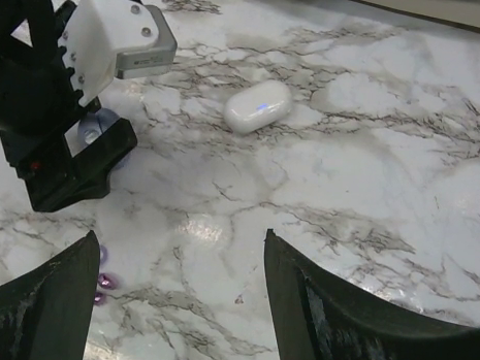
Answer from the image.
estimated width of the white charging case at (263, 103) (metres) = 0.04
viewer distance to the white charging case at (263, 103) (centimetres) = 37
